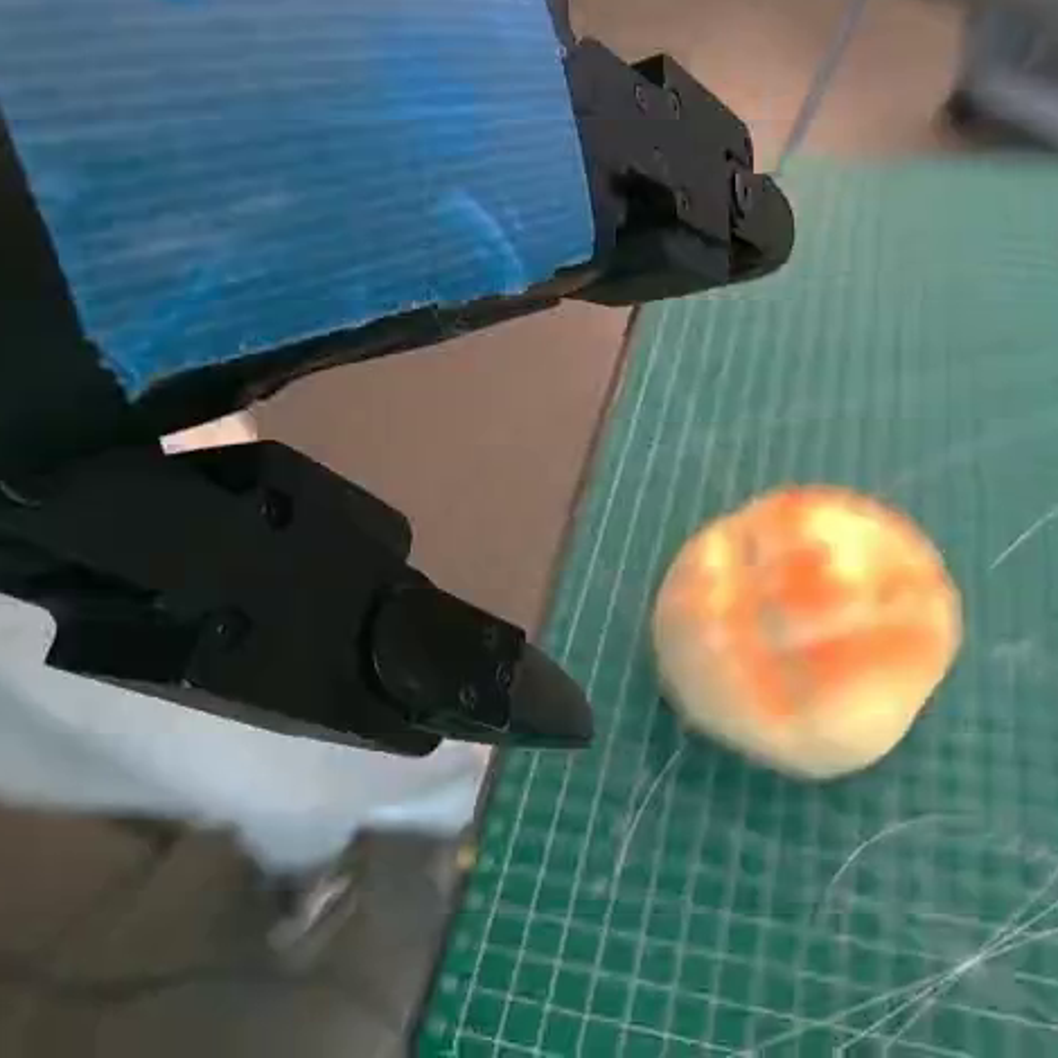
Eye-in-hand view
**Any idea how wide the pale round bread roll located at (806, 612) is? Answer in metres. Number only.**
0.074

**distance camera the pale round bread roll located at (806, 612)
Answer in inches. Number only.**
8.5

